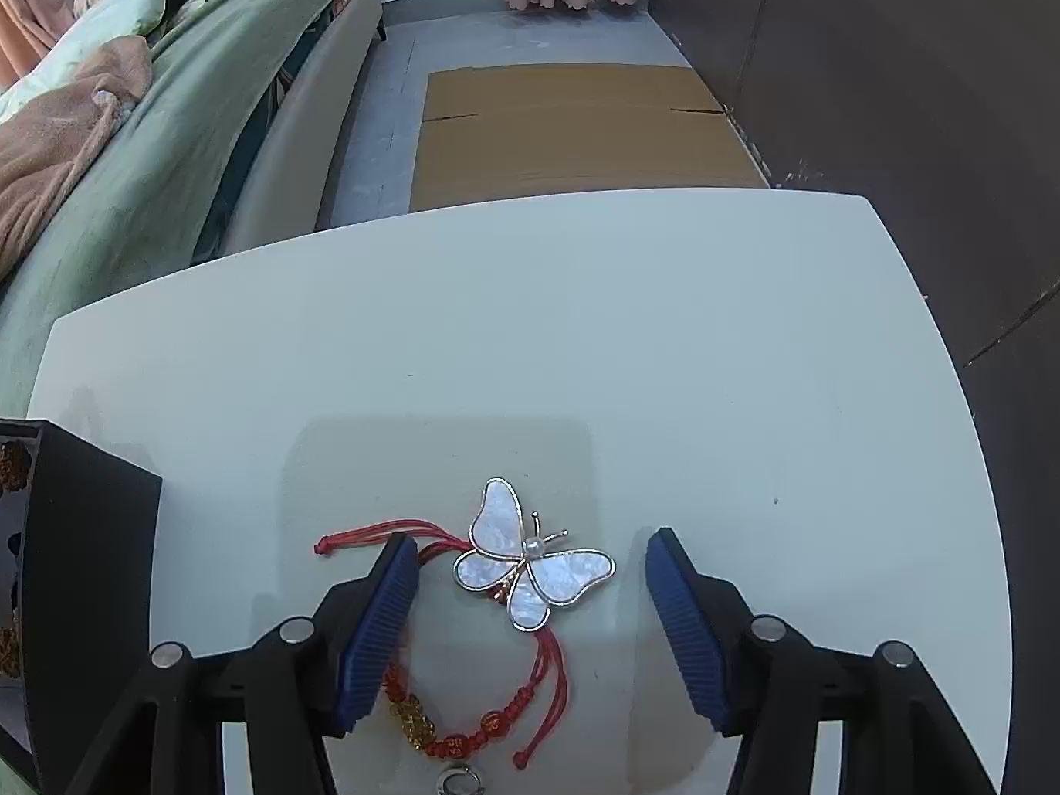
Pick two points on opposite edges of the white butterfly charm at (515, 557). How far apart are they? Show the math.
True size ≈ 3.4 cm
Endpoints: (471, 525), (575, 601)
Size in pixels = √((575 − 471)² + (601 − 525)²) = 129 px
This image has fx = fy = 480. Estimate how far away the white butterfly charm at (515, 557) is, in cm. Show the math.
Distance from the camera = focal length × true size / size in pixels = 480 × 3.4 / 129 = 12.7 cm
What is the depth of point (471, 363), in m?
0.15
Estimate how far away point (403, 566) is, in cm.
10.3
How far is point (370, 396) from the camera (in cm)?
14.3
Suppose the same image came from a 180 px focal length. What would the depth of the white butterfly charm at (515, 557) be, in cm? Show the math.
Distance from the camera = focal length × true size / size in pixels = 180 × 3.4 / 129 = 4.7 cm
